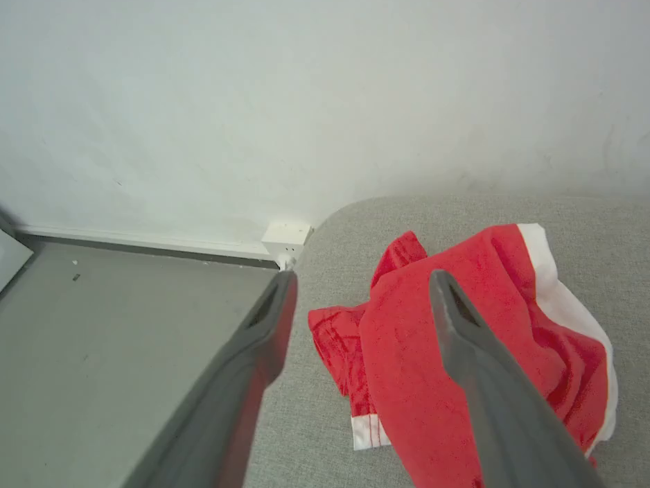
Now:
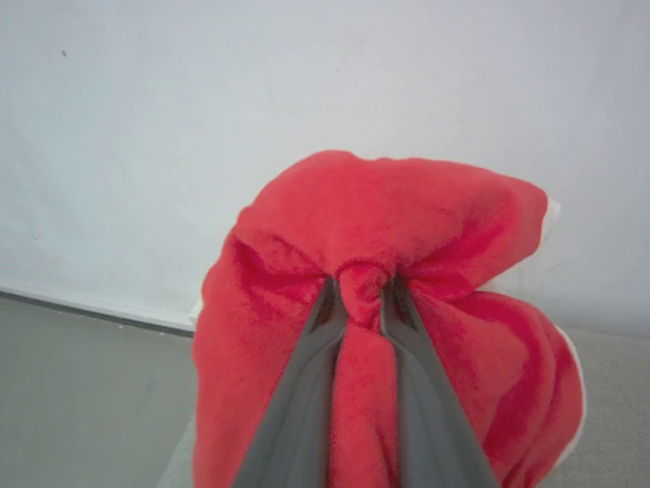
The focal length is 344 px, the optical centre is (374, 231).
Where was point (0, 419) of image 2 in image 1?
[118, 345]
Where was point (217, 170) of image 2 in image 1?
[266, 82]
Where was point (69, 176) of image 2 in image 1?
[137, 117]
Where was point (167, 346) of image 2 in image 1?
[247, 276]
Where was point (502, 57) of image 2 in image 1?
out of view
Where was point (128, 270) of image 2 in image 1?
[203, 207]
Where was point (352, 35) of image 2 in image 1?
out of view
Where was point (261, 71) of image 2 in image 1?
out of view
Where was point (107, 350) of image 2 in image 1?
[197, 283]
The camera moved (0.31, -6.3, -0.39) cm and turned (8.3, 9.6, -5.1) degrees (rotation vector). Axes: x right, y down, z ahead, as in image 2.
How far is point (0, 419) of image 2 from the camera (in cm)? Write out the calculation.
In image 1: (118, 345)
Lens distortion: too large to triangulate
Estimated depth ≈ 62.1 cm
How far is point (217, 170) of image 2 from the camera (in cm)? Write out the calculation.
In image 1: (266, 82)
Lens distortion: small
Without the rotation = (266, 82) rotated by (-8.3, -9.6, 5.1) degrees = (219, 119)
Disparity in y = 119 - 170 = -51 px
Pixels from centre = 119 - 231 = -112 px
Depth = (focal length * move down - pixels from centre * move ahead) / disparity = (344 * (-6.3) - (-112) * (-0.39)) / (-51) = (-2167.2 - 43.68) / (-51) = -2210.88 / (-51) = 43.4 cm
